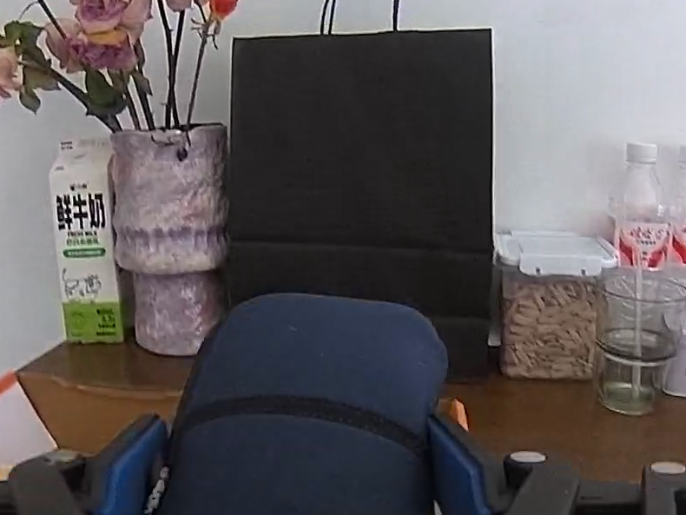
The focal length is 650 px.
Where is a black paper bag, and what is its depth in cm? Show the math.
Location: (365, 185)
Edge pixels: (231, 152), (492, 157)
Apparent span = sqrt((492 - 231)^2 + (157 - 152)^2) = 261 px
Physical span: about 24.6 cm
Depth = focal length * physical span / apparent span = 650 * 24.6 / 261 = 61.3 cm
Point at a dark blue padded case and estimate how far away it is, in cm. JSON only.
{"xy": [308, 411], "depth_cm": 12.1}
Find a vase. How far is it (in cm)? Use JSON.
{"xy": [169, 237], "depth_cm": 64.1}
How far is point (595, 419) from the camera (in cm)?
50.2
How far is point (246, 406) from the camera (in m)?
0.12
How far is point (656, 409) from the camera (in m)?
0.51
